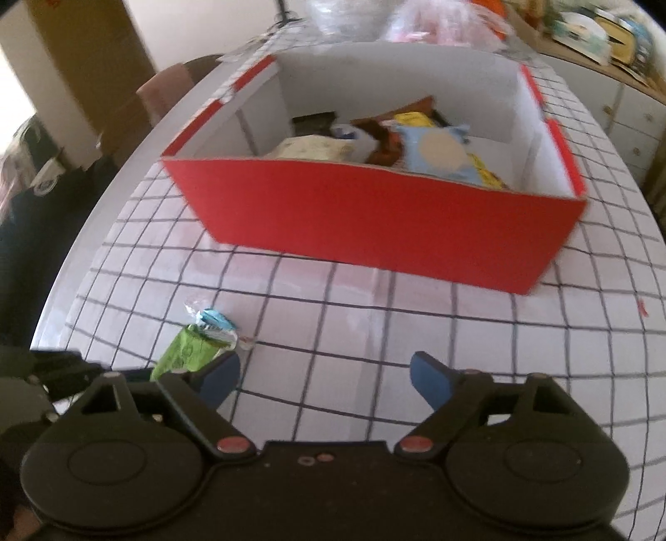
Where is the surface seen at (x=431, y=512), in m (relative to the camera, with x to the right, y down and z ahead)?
(0.017, 0.037, 0.038)

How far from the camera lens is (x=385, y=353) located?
0.20 meters

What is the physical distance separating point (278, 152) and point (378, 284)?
0.14 metres

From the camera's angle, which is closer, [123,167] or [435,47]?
[435,47]

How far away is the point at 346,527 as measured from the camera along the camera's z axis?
0.119 feet

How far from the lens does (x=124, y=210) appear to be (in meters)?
0.34

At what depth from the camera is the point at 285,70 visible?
29.4 centimetres

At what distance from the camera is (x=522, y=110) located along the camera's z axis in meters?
0.22

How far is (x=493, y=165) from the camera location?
10.65 inches

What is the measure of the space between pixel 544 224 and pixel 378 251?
0.364 feet

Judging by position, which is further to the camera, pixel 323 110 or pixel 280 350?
pixel 323 110

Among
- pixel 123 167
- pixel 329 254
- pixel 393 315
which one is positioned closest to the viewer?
pixel 393 315

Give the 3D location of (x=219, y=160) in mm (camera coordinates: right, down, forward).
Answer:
(-64, -73, 165)

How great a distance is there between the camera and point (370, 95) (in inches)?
11.73

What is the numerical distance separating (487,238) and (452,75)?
20.9cm

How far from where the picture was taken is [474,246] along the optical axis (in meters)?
0.17

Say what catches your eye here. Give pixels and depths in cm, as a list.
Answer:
- cream-coloured packet (312,148): 22.6 cm
- pale blue packet (437,152): 19.2 cm
- yellow packet (416,120): 22.8 cm
- brown wrapper (383,133): 25.4 cm

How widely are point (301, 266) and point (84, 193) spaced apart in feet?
2.21
